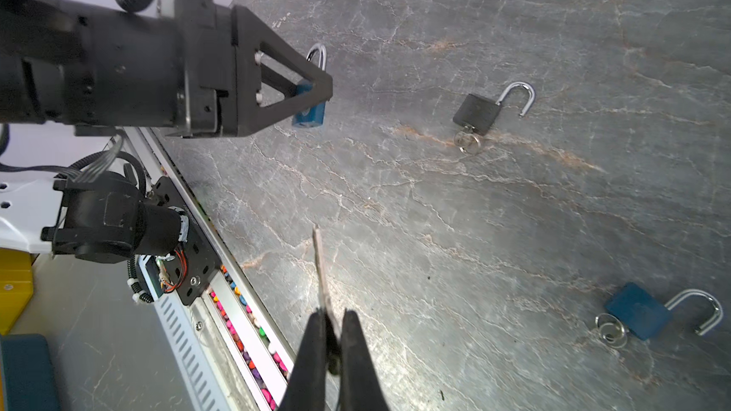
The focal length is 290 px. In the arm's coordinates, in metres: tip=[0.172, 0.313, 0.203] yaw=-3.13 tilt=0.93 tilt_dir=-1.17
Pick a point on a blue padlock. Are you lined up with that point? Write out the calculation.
Blue padlock: at (310, 118)
Spot straight below the gripper: (424, 298)
Error right in the picture ≈ -0.050 m
Error up in the picture ≈ 0.123 m
Picture right, in the arm's axes = (cos(yaw), sin(yaw)) = (cos(-3.13), sin(-3.13)) = (-1.000, -0.012)
Picture up, in the arm's axes = (-sin(yaw), cos(yaw)) = (0.012, -1.000)
Move = error right × picture right + error up × picture up = -0.050 × (-1.000, -0.012) + 0.123 × (0.012, -1.000) = (0.051, -0.122) m
Goal = tip + move = (0.172, 0.313) + (0.051, -0.122) = (0.223, 0.191) m
Length of the move = √(0.051² + (-0.122)²) = 0.132 m
Lined up (within 0.02 m)? 0.132 ≥ 0.02, so no
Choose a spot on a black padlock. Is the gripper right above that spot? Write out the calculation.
Black padlock: at (476, 114)
Spot straight below the gripper: (424, 298)
Error right in the picture ≈ 0.069 m
Error up in the picture ≈ 0.152 m
Picture right, in the arm's axes = (cos(yaw), sin(yaw)) = (cos(-3.13), sin(-3.13)) = (-1.000, -0.012)
Picture up, in the arm's axes = (-sin(yaw), cos(yaw)) = (0.012, -1.000)
Move = error right × picture right + error up × picture up = 0.069 × (-1.000, -0.012) + 0.152 × (0.012, -1.000) = (-0.067, -0.153) m
Goal = tip + move = (0.172, 0.313) + (-0.067, -0.153) = (0.105, 0.160) m
Length of the move = √((-0.067)² + (-0.153)²) = 0.167 m
Lined up (within 0.02 m)? 0.167 ≥ 0.02, so no
